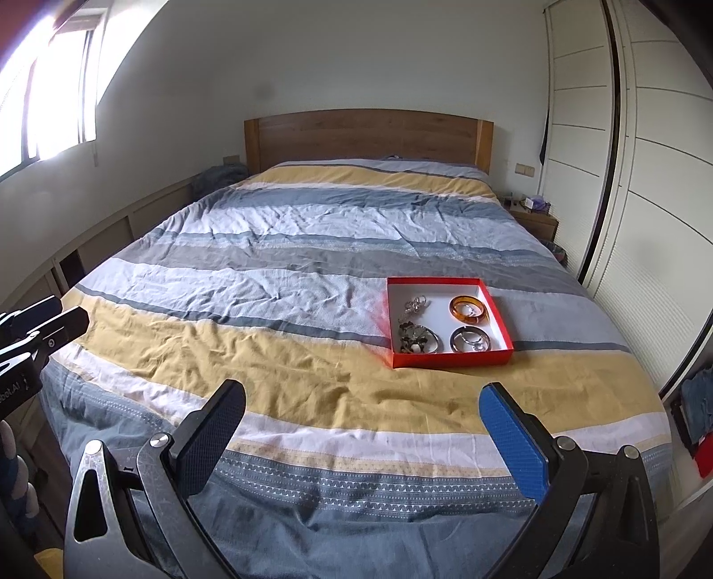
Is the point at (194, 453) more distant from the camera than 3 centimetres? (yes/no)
Yes.
